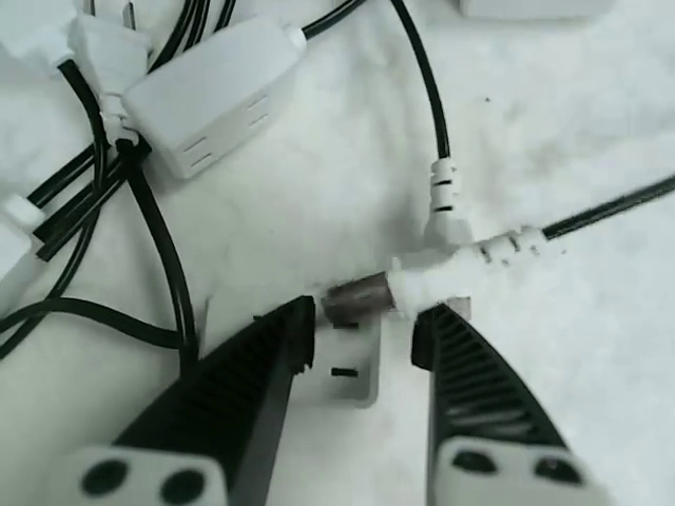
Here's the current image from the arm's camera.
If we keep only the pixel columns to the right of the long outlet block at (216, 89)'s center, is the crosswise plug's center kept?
Yes.
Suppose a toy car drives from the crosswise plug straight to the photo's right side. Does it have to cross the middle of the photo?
No.
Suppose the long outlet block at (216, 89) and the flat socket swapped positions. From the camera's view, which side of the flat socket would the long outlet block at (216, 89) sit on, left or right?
Right.
